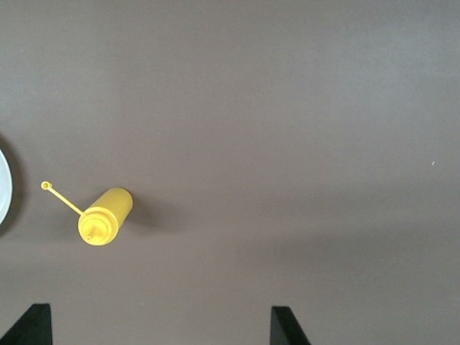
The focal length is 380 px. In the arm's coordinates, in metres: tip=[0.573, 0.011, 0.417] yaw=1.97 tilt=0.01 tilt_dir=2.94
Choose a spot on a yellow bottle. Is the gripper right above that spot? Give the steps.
Yellow bottle: pixel (101, 220)
Where the gripper would land: (178, 187)
Offset right in the picture ≈ -0.086 m
Offset up in the picture ≈ -0.017 m
Picture right, in the arm's axes = (cos(yaw), sin(yaw)) = (cos(1.97), sin(1.97)) = (-0.389, 0.921)
Picture up, in the arm's axes = (-sin(yaw), cos(yaw)) = (-0.921, -0.389)
Move = offset right × picture right + offset up × picture up = -0.086 × (-0.389, 0.921) + (-0.017) × (-0.921, -0.389) = (0.049, -0.073) m
Goal = tip + move = (0.573, 0.011) + (0.049, -0.073) = (0.622, -0.062) m
Distance to move = √(0.049² + (-0.073)²) = 0.088 m
Lined up (within 0.02 m)? 0.088 ≥ 0.02, so no
